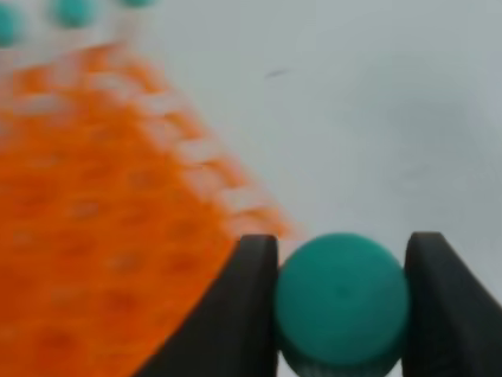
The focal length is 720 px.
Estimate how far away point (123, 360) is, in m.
0.351
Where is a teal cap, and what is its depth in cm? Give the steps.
Position in the image: (343, 299)
Endpoints: (275, 312), (407, 312)
Apparent span = 407 - 275 = 132 px
Physical span ≈ 1.9 cm
Depth = focal length · physical span / apparent span = 720 · 1.9 / 132 = 10.4 cm
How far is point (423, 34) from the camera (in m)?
0.628
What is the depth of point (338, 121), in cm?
52.8
